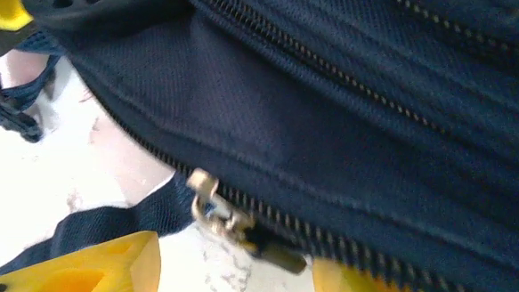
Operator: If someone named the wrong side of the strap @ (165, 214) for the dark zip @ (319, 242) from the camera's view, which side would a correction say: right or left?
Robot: right
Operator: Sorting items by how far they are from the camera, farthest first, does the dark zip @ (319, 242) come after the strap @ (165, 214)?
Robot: yes
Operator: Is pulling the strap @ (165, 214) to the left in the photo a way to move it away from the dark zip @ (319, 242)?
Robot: yes
